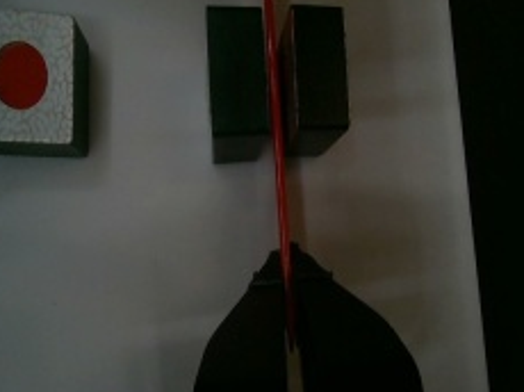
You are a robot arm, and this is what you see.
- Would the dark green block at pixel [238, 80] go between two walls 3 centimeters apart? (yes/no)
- yes
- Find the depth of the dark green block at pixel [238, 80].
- 11.2 centimeters
